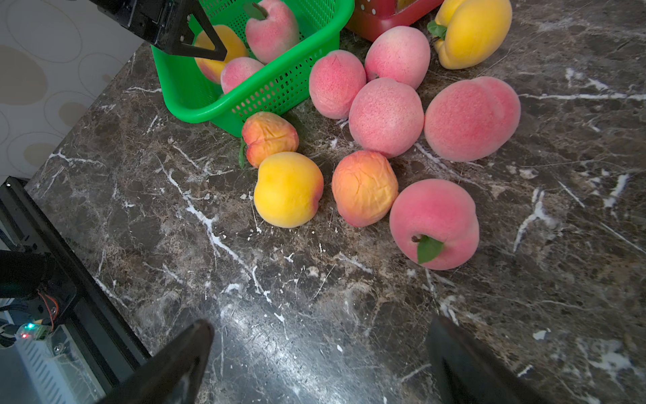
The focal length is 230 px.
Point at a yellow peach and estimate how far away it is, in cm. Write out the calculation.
Position in the image: (364, 180)
Opposite edges: (348, 156), (380, 219)
Size in pixels = sqrt((380 - 348)**2 + (219 - 156)**2) = 71 px
Real size ~ 6.8 cm
Distance from the camera = focal length * real size / size in pixels = 230 * 6.8 / 71 = 22.0 cm
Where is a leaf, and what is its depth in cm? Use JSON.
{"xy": [429, 247], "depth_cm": 18.4}
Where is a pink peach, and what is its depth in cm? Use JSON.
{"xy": [472, 120], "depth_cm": 20.6}
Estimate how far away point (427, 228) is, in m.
0.189
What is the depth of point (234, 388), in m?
0.250
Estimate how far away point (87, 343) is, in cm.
31.2
